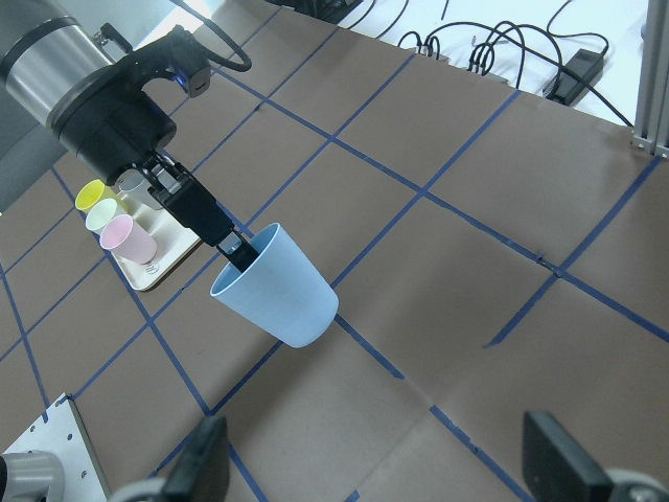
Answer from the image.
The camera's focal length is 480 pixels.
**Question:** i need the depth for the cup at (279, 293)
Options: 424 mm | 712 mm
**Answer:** 424 mm

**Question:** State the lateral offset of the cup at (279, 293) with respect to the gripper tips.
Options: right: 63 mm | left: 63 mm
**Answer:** left: 63 mm

